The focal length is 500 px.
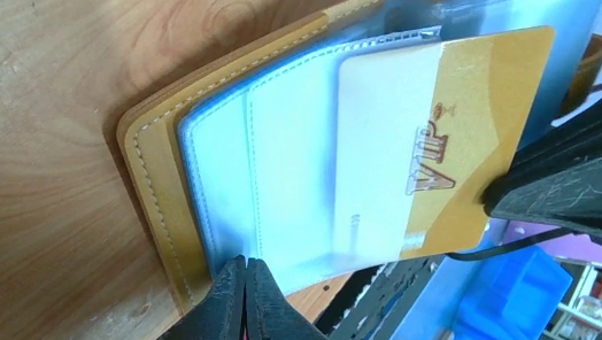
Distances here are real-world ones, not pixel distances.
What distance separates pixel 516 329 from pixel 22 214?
2.412 ft

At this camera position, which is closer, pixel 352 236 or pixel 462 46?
pixel 462 46

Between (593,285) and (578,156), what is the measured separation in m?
4.933

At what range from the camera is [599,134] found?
0.156 m

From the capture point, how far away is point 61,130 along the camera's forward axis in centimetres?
8.6

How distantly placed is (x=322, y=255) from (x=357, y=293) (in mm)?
143

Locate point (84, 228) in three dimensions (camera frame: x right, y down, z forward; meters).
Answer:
(-0.045, 0.012, 0.099)

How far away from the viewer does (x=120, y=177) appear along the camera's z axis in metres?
0.102

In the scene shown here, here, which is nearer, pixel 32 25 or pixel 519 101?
pixel 32 25

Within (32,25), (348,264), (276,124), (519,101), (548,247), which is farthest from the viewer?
(548,247)

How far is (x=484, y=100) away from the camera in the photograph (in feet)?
0.453

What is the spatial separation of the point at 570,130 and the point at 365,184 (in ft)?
0.219

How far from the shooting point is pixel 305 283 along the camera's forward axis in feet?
0.543

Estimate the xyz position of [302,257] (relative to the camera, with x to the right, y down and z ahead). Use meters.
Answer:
(0.000, 0.028, 0.156)

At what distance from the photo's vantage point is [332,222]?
0.499ft

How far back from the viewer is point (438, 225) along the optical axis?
0.167 meters

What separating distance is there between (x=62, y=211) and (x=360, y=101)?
7.5 cm

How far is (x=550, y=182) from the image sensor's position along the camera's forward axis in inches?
6.15

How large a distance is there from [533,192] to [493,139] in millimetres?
24

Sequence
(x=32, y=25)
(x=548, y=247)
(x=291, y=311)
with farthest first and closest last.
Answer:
(x=548, y=247)
(x=291, y=311)
(x=32, y=25)

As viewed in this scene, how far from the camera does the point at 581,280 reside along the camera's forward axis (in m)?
4.311

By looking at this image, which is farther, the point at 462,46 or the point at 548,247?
the point at 548,247

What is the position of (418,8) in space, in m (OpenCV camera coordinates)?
(0.028, -0.039, 0.128)
